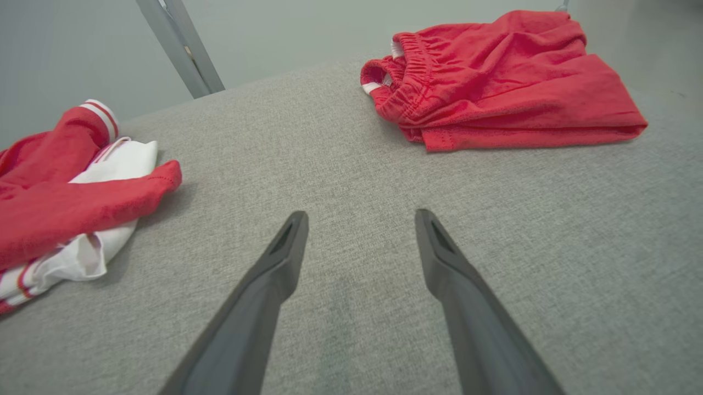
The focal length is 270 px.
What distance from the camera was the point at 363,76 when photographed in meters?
0.255

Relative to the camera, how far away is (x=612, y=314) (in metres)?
0.113

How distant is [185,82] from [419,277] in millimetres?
675

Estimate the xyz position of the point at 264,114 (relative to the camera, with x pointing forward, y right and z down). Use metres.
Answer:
(0.258, -0.082, -0.079)

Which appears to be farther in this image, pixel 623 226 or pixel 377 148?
pixel 377 148

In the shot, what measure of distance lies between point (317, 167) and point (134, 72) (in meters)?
0.603

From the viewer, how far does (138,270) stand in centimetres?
15.4

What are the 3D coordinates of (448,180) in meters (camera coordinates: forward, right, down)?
(0.169, 0.061, -0.010)

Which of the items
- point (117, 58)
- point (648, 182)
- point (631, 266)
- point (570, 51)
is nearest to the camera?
point (631, 266)

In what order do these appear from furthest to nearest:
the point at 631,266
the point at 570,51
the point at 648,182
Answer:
the point at 570,51
the point at 648,182
the point at 631,266

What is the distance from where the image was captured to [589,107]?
0.164 meters

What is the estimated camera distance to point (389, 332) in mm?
119

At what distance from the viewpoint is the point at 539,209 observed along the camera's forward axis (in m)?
0.149

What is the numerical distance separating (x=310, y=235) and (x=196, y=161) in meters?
0.131

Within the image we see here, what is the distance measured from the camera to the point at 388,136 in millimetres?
206

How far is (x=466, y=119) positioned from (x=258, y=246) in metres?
0.149

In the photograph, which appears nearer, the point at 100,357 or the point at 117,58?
the point at 100,357

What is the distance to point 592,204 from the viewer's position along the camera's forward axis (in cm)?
14.7

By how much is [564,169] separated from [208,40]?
66.0 cm

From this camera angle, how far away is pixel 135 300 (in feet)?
0.465

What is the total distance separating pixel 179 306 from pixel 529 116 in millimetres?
230

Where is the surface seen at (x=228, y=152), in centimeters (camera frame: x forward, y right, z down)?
(22.0, -9.9, -3.6)

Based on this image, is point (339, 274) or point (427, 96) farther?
point (427, 96)
